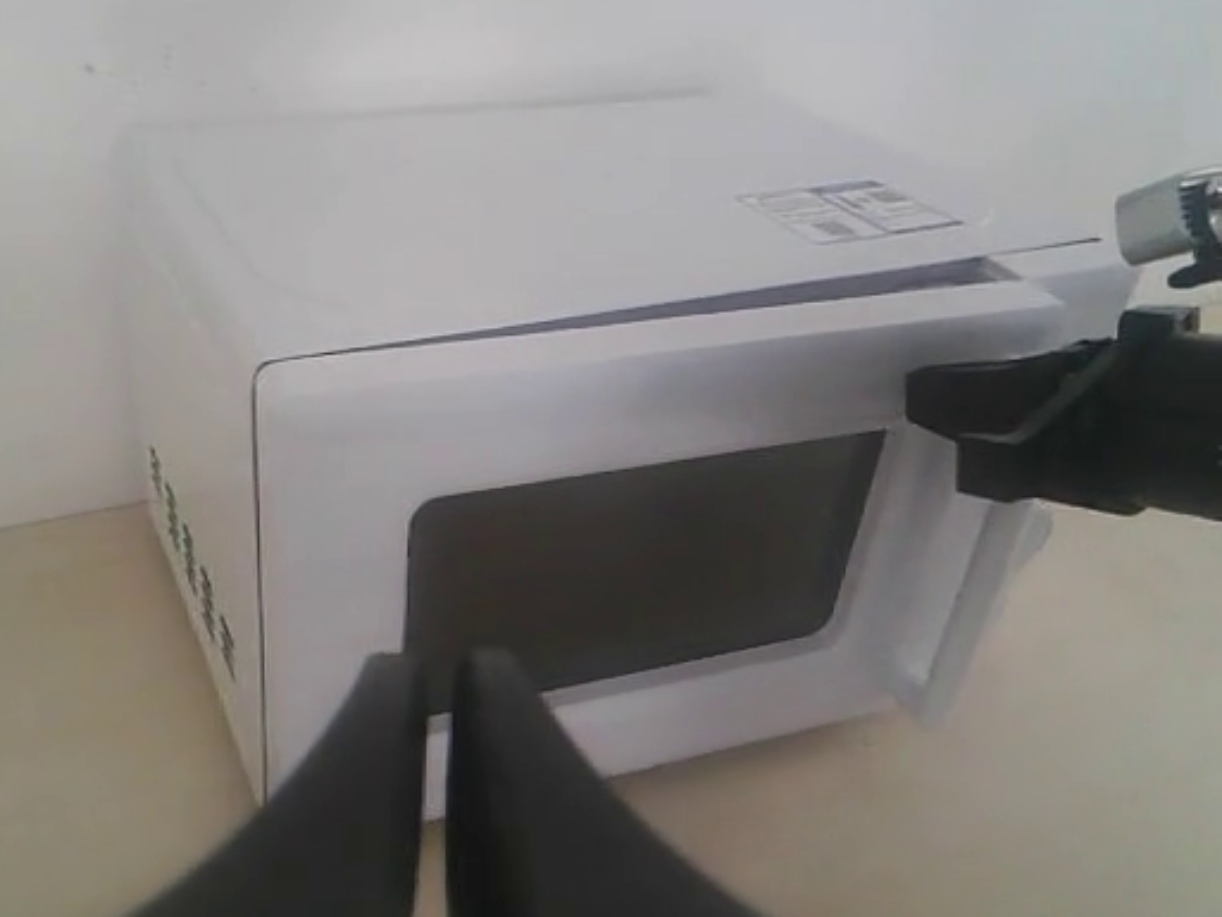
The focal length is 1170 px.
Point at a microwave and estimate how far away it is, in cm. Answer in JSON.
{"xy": [537, 382], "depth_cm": 43.3}
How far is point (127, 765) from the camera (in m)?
0.58
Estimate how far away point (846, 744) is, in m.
0.62
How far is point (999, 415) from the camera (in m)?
0.45
